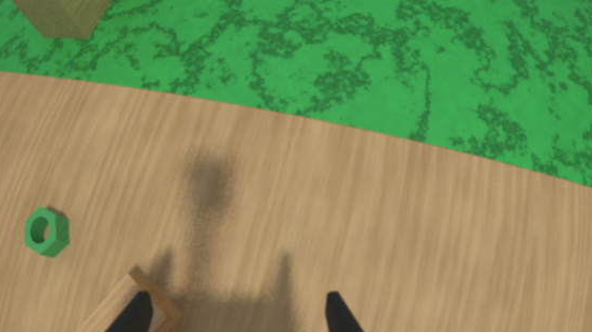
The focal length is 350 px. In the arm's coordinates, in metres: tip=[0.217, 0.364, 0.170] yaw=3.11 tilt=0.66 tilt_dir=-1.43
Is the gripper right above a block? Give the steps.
Block: at (118, 300)
Spot straight below the gripper: (264, 299)
Offset right in the picture ≈ -0.099 m
Offset up in the picture ≈ -0.004 m
Picture right, in the arm's axes = (cos(yaw), sin(yaw)) = (cos(3.11), sin(3.11)) = (-1.000, 0.032)
Picture up, in the arm's axes = (-sin(yaw), cos(yaw)) = (-0.032, -1.000)
Move = offset right × picture right + offset up × picture up = -0.099 × (-1.000, 0.032) + (-0.004) × (-0.032, -1.000) = (0.099, 0.001) m
New position = tip + move = (0.217, 0.364) + (0.099, 0.001) = (0.316, 0.365) m
Distance to move = √(0.099² + 0.001²) = 0.099 m
Lined up (within 0.02 m)? 0.099 ≥ 0.02, so no
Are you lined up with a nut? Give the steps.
Nut: at (39, 228)
Spot straight below the gripper: (264, 299)
Offset right in the picture ≈ -0.206 m
Offset up in the picture ≈ 0.051 m
Picture right, in the arm's axes = (cos(yaw), sin(yaw)) = (cos(3.11), sin(3.11)) = (-1.000, 0.032)
Picture up, in the arm's axes = (-sin(yaw), cos(yaw)) = (-0.032, -1.000)
Move = offset right × picture right + offset up × picture up = -0.206 × (-1.000, 0.032) + 0.051 × (-0.032, -1.000) = (0.204, -0.058) m
New position = tip + move = (0.217, 0.364) + (0.204, -0.058) = (0.421, 0.306) m
Distance to move = √(0.204² + (-0.058)²) = 0.212 m
Lined up (within 0.02 m)? 0.212 ≥ 0.02, so no
